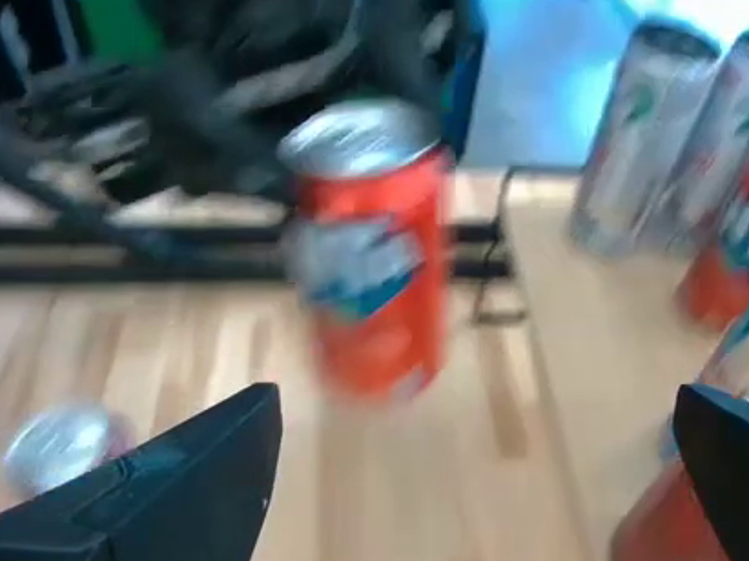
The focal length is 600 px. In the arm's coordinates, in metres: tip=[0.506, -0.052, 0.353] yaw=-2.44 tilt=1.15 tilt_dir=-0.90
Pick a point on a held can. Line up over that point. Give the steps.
Held can: pixel (378, 246)
Spot straight below the gripper: below the image
Error right in the image: about -0.030 m
Error up in the image: about 0.108 m
Image right, in the arm's axes = (cos(yaw), sin(yaw)) = (cos(-2.44), sin(-2.44)) = (-0.764, -0.645)
Image up, in the arm's axes = (-sin(yaw), cos(yaw)) = (0.645, -0.764)
Move = error right * image right + error up * image up = -0.030 * (-0.764, -0.645) + 0.108 * (0.645, -0.764) = (0.093, -0.063) m
Target = tip + move = (0.506, -0.052) + (0.093, -0.063) = (0.599, -0.115) m
Distance to move = sqrt(0.093^2 + (-0.063)^2) = 0.112 m
Lined up before moving (within 0.02 m)? 0.112 >= 0.02, so no
